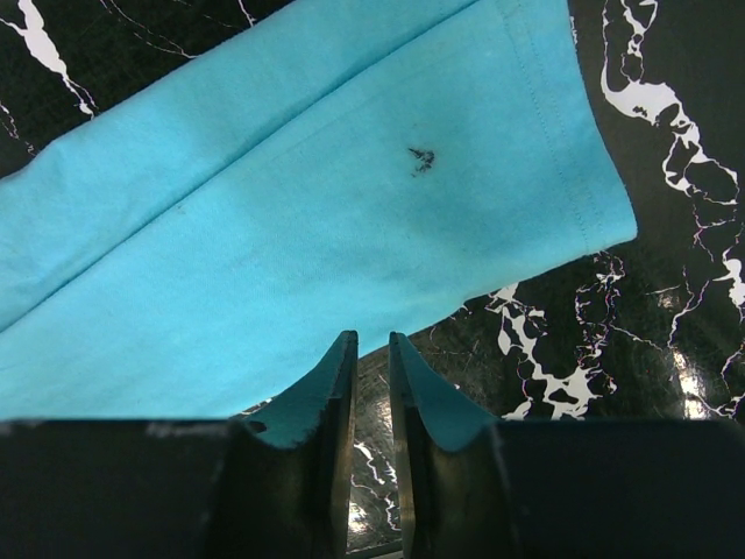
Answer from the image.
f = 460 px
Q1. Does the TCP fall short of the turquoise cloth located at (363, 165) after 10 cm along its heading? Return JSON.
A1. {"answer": false}

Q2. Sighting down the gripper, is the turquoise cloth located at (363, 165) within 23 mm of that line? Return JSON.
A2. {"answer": true}

